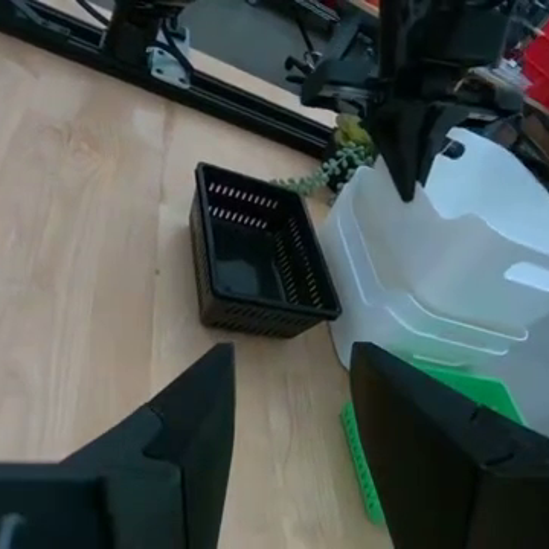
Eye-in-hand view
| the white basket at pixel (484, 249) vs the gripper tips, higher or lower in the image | Higher |
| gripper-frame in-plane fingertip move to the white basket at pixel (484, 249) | Right 15.4 cm; down 4.5 cm |
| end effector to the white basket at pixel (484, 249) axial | 23.0 cm |
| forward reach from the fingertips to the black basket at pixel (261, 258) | 35.6 cm |
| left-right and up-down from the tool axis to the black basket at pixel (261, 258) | Right 0.6 cm; down 9.4 cm |
